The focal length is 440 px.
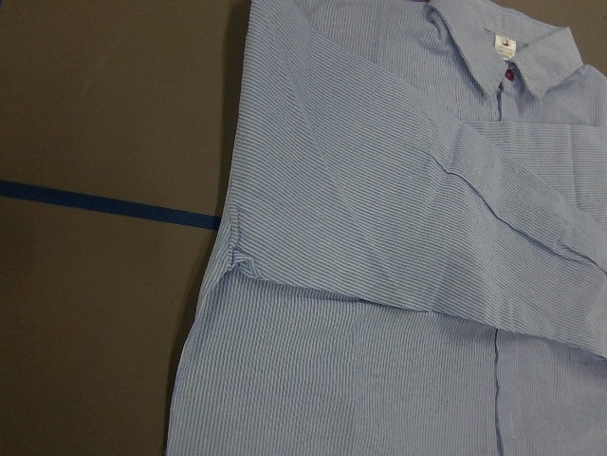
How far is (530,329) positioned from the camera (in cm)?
38.5

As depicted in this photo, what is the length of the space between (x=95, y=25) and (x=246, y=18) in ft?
0.363

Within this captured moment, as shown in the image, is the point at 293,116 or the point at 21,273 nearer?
the point at 21,273

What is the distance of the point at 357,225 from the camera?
348 mm

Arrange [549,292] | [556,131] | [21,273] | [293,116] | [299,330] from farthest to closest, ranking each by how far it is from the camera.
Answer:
[556,131], [549,292], [293,116], [299,330], [21,273]

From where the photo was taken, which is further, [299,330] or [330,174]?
[330,174]

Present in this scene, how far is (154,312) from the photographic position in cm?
28.9

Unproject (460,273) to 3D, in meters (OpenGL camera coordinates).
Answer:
(0.132, -0.036, -0.372)

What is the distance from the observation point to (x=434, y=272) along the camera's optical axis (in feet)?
1.191

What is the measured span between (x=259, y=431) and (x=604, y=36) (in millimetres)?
568

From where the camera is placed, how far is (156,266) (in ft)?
0.965

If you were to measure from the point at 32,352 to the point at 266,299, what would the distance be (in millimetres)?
146

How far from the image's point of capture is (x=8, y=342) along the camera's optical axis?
0.257 metres

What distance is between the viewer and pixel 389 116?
379 millimetres

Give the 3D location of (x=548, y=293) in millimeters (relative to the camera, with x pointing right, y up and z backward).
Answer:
(224, -57, -403)

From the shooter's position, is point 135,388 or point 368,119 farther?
point 368,119

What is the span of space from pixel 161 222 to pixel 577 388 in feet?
1.273

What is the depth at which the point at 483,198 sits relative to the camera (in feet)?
1.306

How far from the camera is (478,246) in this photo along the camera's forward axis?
385 mm

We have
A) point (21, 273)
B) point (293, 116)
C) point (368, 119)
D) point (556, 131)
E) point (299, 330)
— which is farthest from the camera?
point (556, 131)

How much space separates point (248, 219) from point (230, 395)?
0.119 m

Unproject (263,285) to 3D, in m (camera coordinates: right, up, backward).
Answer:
(-0.029, -0.039, -0.316)
